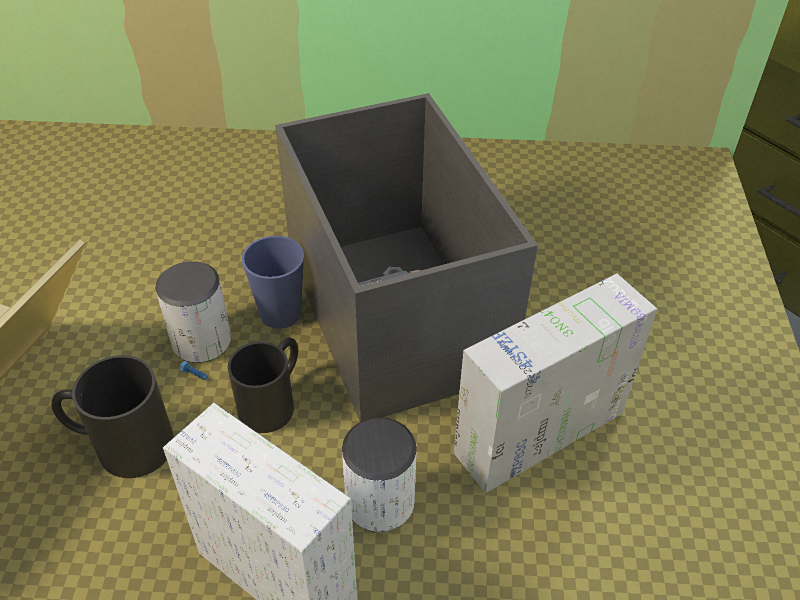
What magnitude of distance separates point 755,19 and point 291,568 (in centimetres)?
99.3

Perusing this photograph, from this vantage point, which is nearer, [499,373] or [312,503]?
[312,503]

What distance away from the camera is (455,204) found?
1.073 metres

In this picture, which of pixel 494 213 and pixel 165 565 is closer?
pixel 165 565

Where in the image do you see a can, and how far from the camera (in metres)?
[194,311], 0.991 metres

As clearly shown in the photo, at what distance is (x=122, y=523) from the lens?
910 millimetres

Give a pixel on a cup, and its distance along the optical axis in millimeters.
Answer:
[277,290], 1038 millimeters

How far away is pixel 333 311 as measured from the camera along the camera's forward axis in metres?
0.980

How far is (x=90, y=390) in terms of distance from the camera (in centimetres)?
92.8

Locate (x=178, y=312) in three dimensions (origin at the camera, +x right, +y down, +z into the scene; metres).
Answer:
(-0.256, 0.014, 0.990)

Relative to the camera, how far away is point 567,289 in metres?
1.153

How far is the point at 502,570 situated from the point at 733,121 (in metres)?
0.833

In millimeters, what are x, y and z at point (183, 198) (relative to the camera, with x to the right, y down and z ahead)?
(-323, -151, 1277)

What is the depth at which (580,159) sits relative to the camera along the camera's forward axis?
1.350 meters

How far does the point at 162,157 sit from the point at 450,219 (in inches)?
20.20

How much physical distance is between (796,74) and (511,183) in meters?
0.625

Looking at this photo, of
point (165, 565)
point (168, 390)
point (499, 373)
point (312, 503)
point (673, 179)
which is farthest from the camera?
point (673, 179)

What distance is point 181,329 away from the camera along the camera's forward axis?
1012 millimetres

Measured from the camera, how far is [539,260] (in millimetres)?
1192
